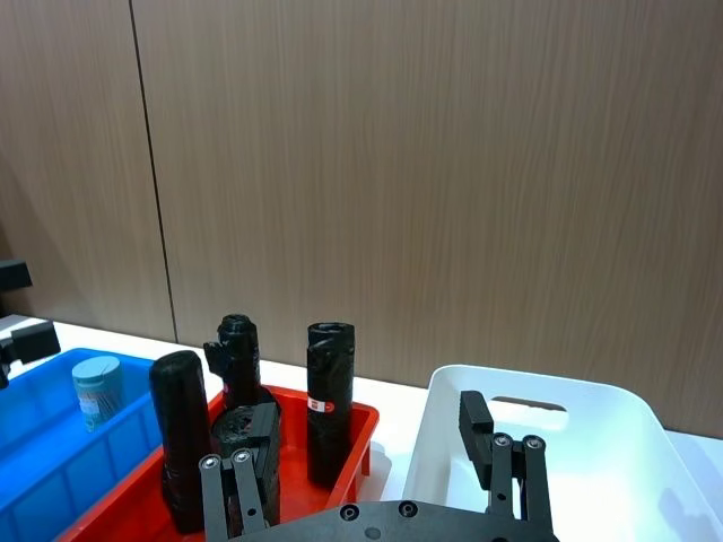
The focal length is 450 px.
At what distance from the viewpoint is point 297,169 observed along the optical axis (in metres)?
0.591

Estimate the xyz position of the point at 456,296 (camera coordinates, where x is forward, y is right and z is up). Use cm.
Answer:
(57.7, 12.6, -3.2)

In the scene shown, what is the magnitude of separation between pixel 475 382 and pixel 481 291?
0.142 meters

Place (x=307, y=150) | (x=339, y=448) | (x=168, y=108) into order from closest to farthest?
(x=339, y=448) < (x=307, y=150) < (x=168, y=108)

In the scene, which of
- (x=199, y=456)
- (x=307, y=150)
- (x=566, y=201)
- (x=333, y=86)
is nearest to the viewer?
(x=199, y=456)

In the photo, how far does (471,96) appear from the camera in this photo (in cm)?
49.0

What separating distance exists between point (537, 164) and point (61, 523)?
583mm

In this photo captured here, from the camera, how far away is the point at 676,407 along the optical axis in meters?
0.536

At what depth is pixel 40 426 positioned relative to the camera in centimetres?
53.0

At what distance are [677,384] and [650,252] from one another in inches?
6.77

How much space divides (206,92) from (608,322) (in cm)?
59.1

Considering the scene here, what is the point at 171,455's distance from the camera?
37.2 centimetres

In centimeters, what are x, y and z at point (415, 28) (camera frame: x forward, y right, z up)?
(48.7, 6.1, 26.8)

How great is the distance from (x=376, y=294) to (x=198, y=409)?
30.0cm

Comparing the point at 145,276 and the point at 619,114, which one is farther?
the point at 145,276

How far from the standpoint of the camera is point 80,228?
733mm

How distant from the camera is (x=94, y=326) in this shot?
79.4 cm

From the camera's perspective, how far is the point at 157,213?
0.682 m

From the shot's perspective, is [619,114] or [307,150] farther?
[307,150]

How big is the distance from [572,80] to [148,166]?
0.573 metres

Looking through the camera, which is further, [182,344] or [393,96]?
[182,344]

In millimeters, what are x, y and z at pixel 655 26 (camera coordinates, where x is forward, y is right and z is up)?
(413, 277, 230)

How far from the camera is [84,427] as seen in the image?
54.2cm
